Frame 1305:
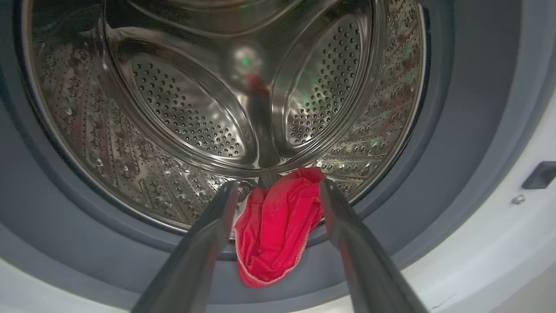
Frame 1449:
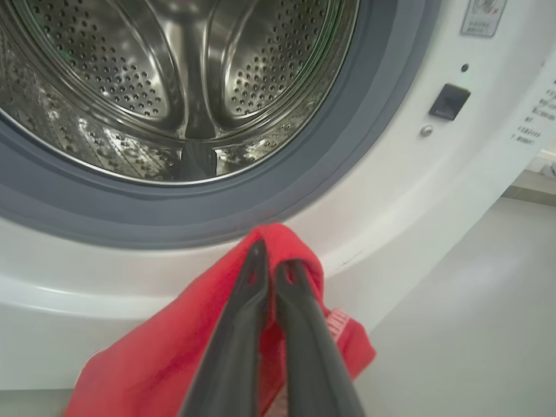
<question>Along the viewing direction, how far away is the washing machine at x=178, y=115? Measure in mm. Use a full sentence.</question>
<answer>From where the picture was taken, the washing machine at x=178, y=115 is about 475 mm away.</answer>
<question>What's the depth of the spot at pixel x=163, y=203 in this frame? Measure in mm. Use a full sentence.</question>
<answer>Along the camera's viewing axis, the spot at pixel x=163, y=203 is 247 mm out.</answer>
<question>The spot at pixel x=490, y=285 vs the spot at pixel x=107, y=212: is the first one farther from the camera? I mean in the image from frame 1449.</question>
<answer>yes</answer>
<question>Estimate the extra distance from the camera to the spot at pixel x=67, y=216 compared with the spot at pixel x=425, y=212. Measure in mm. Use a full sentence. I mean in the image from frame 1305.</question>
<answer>The spot at pixel x=67, y=216 sits deeper in the scene than the spot at pixel x=425, y=212, by 22 mm.</answer>
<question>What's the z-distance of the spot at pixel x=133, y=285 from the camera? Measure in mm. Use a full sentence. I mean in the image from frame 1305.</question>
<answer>The estimated depth of the spot at pixel x=133, y=285 from the camera is 178 mm.</answer>
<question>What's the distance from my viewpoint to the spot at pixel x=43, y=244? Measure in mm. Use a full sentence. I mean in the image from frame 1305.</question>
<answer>The spot at pixel x=43, y=244 is at a depth of 141 mm.</answer>
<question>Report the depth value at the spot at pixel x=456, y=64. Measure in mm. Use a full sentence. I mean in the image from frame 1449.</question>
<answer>From where the picture was taken, the spot at pixel x=456, y=64 is about 178 mm away.</answer>
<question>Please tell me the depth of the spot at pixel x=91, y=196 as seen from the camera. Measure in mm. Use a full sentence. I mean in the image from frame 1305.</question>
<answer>Looking through the camera, the spot at pixel x=91, y=196 is about 197 mm away.</answer>
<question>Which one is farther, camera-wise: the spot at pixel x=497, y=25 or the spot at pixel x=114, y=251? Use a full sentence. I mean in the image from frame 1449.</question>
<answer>Of the pair the spot at pixel x=497, y=25 and the spot at pixel x=114, y=251, the one farther out is the spot at pixel x=114, y=251.</answer>
